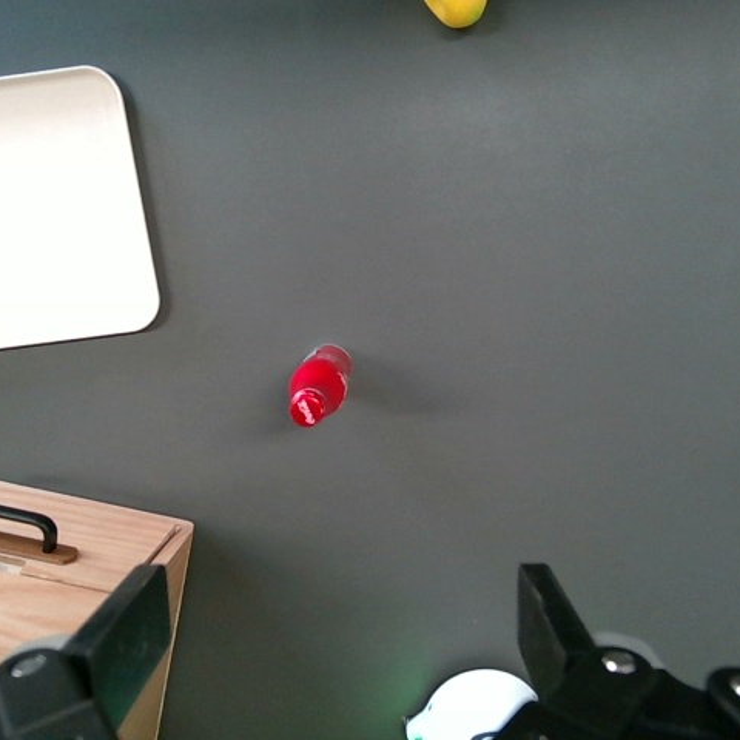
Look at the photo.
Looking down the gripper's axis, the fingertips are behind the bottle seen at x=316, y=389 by 337 mm.
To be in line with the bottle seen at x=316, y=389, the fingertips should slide 39 mm to the left.
